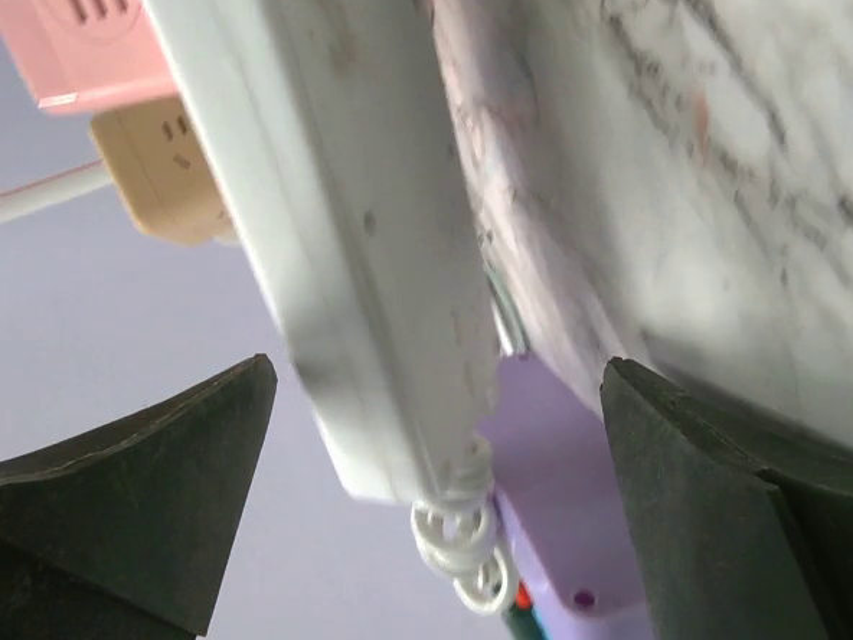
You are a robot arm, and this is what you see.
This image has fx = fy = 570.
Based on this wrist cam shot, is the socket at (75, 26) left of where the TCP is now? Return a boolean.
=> True
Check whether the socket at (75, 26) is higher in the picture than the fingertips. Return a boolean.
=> True.
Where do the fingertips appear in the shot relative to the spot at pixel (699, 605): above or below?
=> The fingertips appear above the spot at pixel (699, 605) in the shot.
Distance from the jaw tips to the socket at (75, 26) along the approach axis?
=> Around 0.060m to go.
